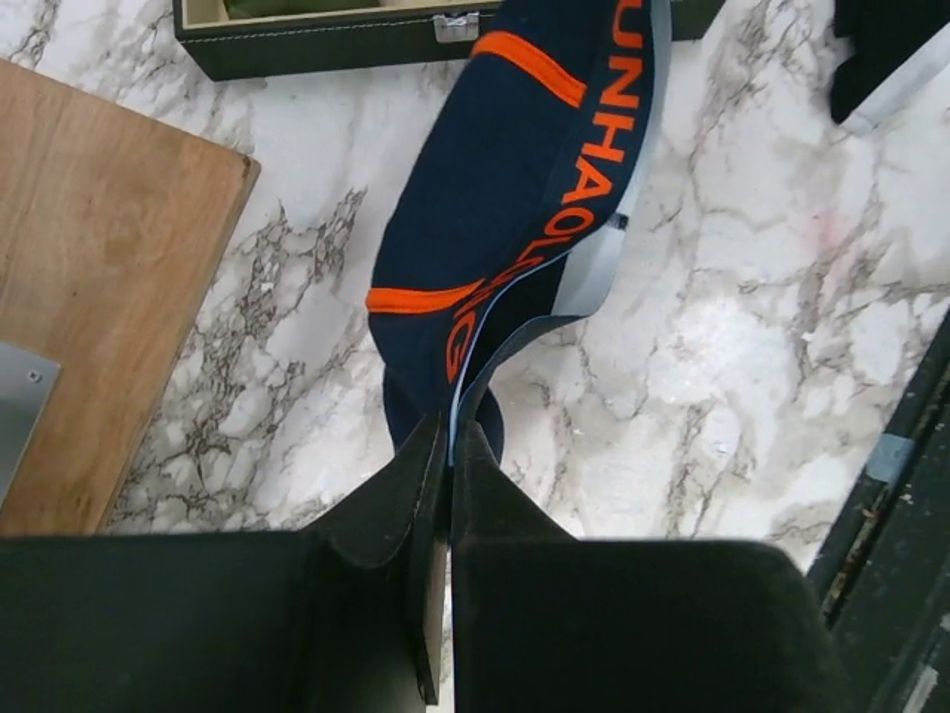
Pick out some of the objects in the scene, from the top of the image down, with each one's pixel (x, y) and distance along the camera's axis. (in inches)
- dark green box: [223, 48], 14.0 in
- wooden board: [116, 223], 14.7 in
- gray metal plate: [27, 379], 14.4 in

